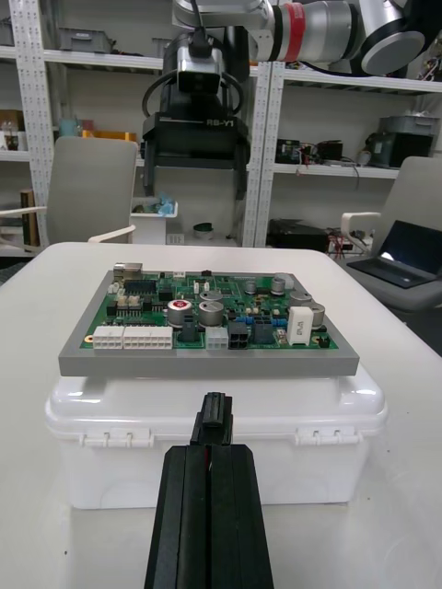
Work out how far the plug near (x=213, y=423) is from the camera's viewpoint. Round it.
12 cm.
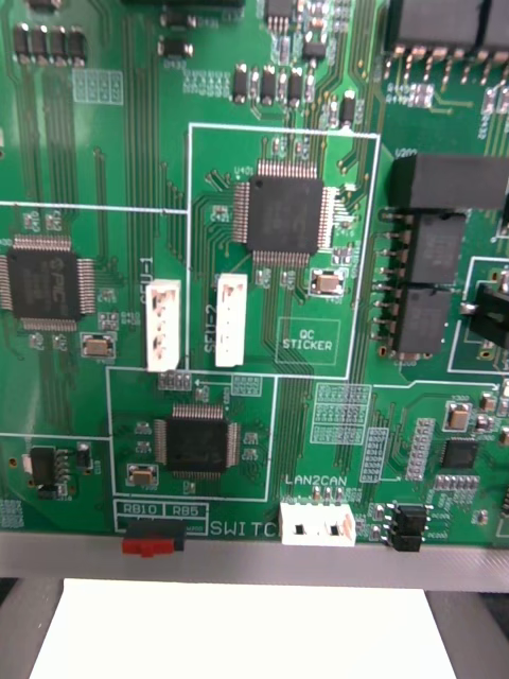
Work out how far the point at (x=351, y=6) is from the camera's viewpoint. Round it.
4 cm.
